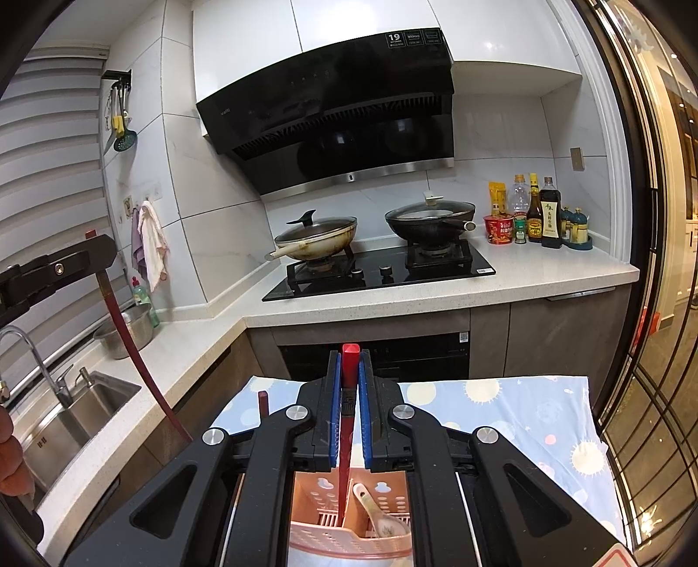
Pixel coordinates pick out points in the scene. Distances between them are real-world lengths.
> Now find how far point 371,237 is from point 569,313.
88.9 cm.
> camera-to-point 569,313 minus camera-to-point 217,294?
-28.7 cm.
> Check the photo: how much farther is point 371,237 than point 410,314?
52.4 cm.
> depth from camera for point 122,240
81.8 cm.
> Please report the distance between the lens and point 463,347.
72.3 cm.
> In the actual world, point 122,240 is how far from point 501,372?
151.1 cm.
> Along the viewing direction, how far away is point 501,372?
73.0 cm.
